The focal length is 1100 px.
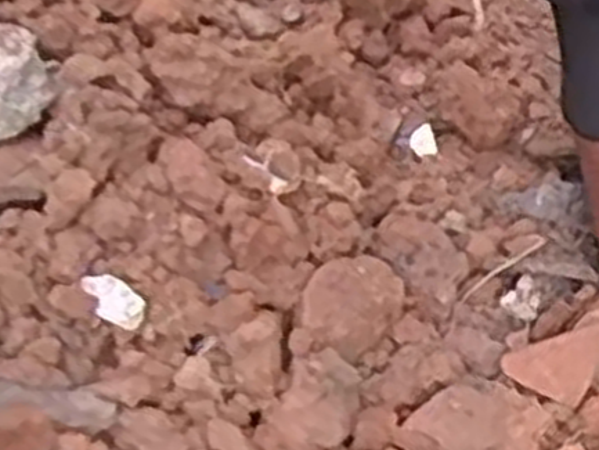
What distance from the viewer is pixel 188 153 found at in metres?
0.48

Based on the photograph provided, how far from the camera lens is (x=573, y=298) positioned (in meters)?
0.51

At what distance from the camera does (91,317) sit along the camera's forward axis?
0.43 meters

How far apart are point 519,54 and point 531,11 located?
4.4cm

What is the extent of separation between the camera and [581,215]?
54.0cm

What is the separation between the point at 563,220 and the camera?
1.778ft

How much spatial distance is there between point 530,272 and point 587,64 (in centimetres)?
11.2

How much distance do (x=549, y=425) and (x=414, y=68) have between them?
23.5 cm

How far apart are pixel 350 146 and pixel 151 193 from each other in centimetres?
11.3

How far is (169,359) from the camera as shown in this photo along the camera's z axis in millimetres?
437

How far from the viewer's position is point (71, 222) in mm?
436

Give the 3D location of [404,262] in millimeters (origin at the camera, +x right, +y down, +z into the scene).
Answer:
(47, 17, 495)

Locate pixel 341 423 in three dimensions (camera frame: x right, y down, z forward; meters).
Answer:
(0.017, 0.079, 0.440)

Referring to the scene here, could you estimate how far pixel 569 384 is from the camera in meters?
0.47

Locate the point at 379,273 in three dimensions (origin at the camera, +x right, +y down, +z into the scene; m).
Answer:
(0.034, 0.020, 0.467)

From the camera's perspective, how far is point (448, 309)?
0.50m
